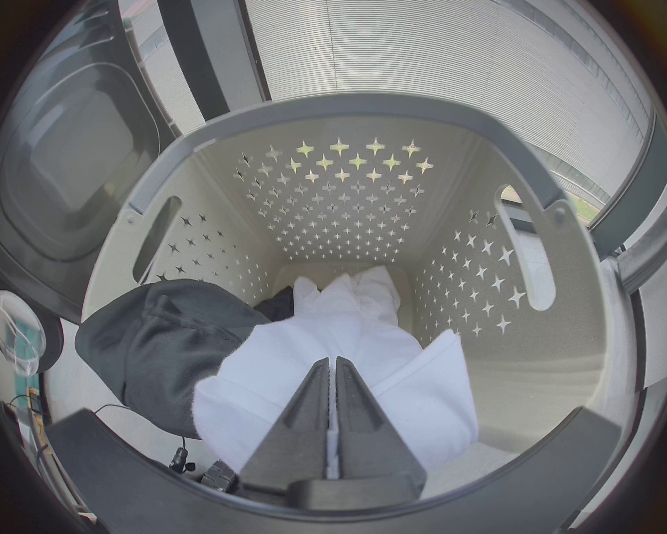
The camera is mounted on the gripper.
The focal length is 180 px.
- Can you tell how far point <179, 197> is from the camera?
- 18.2 cm
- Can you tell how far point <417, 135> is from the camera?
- 17.7 cm
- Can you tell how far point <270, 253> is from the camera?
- 41.9 cm
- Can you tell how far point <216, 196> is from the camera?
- 25.2 cm
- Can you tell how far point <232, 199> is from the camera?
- 28.3 cm
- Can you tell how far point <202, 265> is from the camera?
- 24.1 cm
